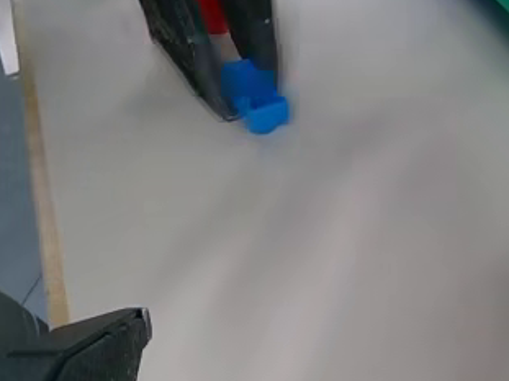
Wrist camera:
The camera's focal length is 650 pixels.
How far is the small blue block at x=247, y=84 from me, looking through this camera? I'd say 23.5 cm.
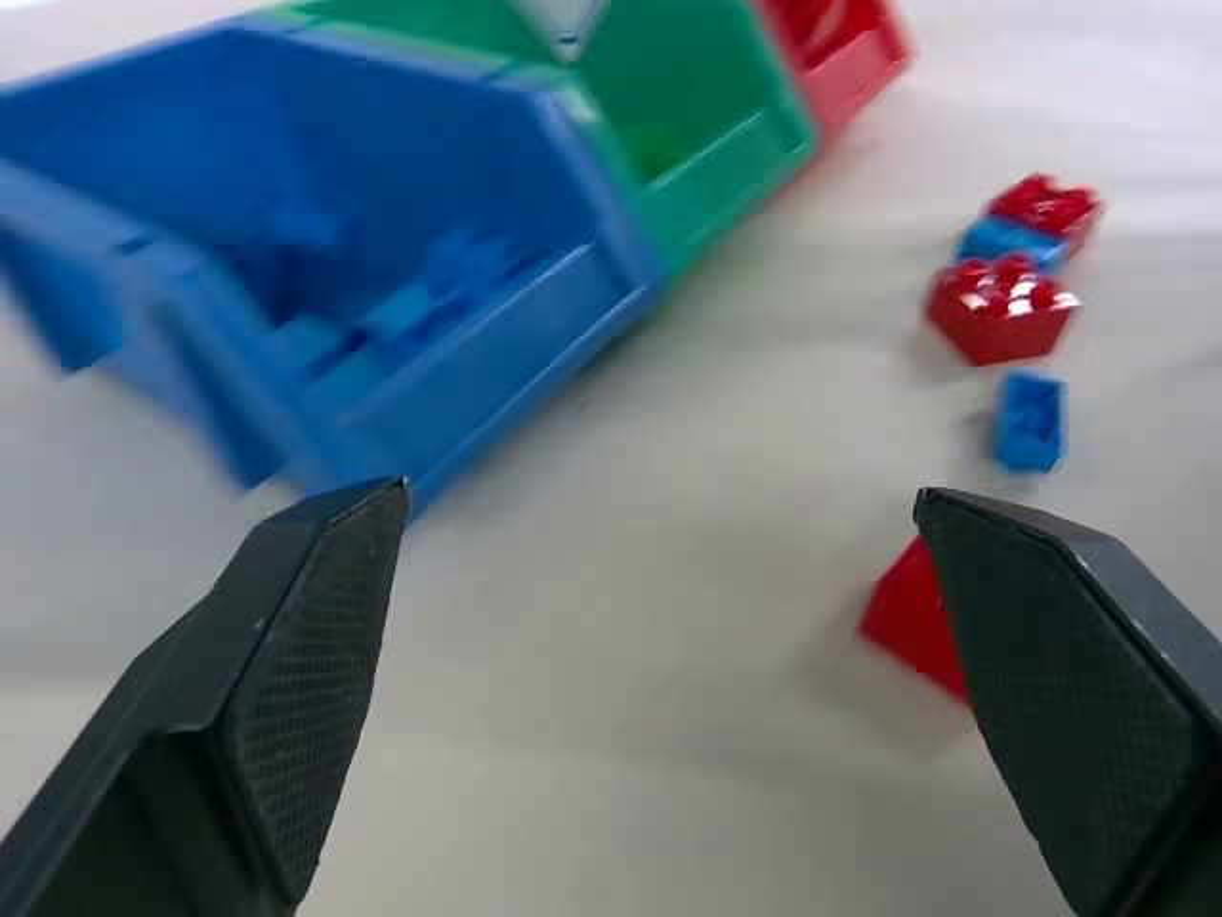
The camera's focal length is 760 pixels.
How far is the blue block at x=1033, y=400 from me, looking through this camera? I'd say 21.3 cm.
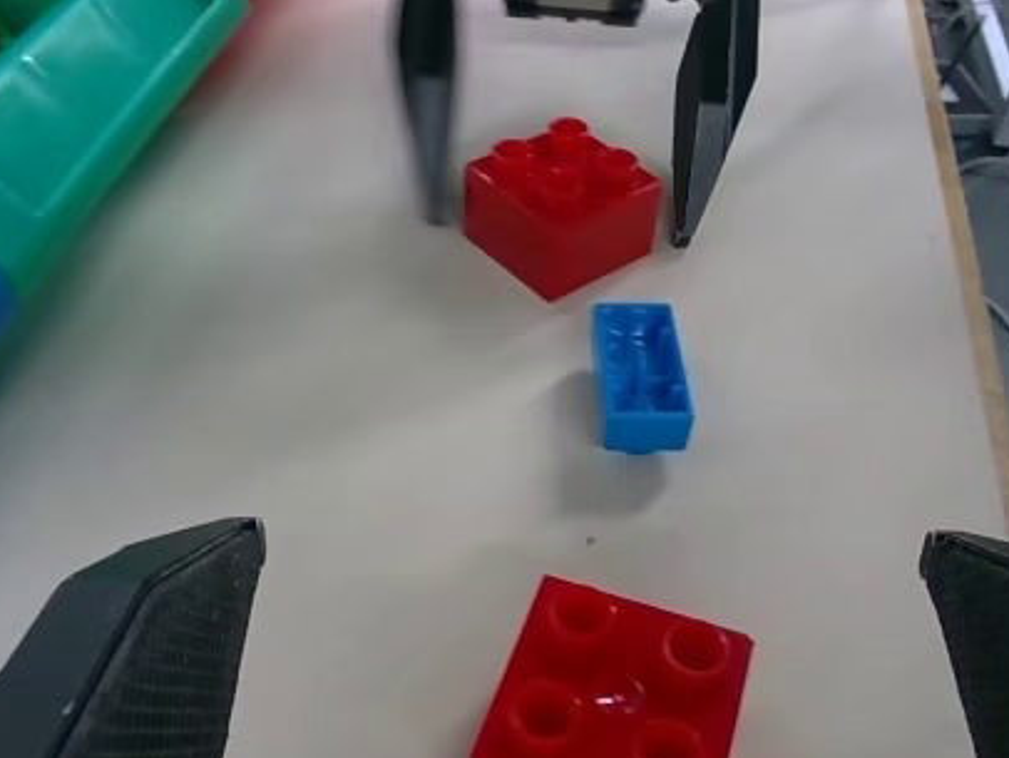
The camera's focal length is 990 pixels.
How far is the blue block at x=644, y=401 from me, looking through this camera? I'd say 17.8 cm.
